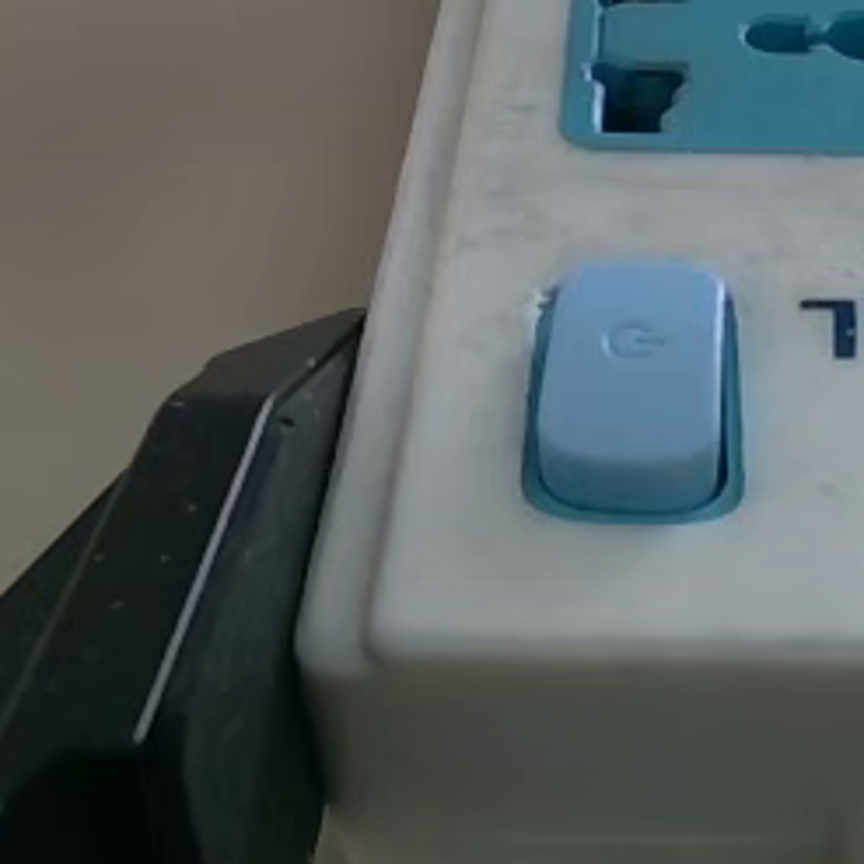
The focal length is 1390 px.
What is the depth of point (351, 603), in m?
0.075
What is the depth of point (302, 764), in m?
0.076
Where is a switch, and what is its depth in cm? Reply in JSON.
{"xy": [631, 393], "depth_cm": 8.0}
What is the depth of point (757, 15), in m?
0.118
